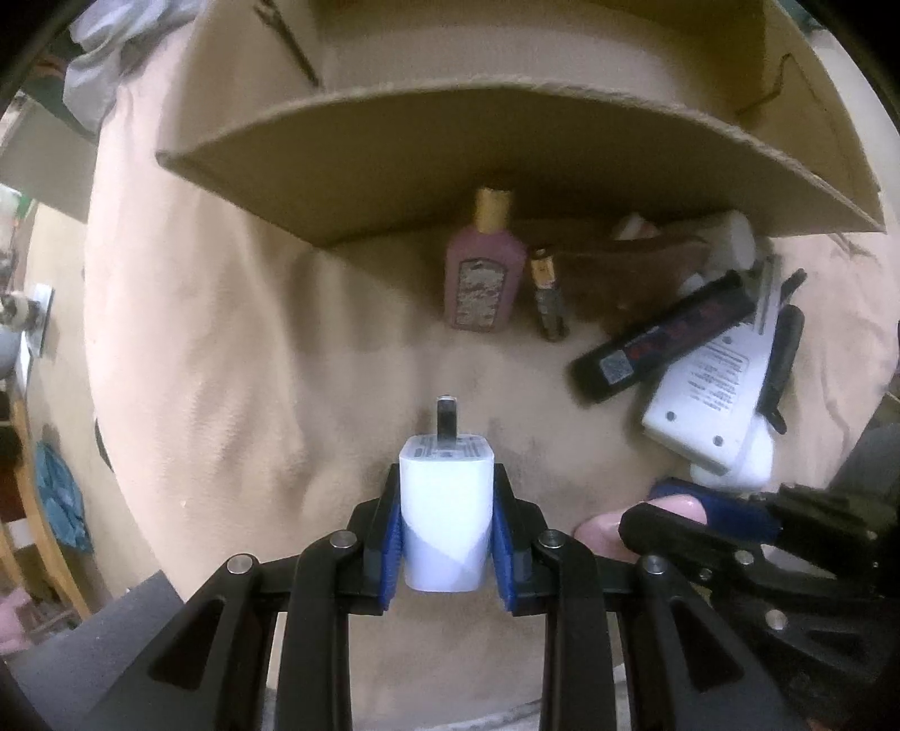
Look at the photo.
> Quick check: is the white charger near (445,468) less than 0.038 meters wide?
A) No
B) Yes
B
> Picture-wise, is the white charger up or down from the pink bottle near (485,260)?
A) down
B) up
A
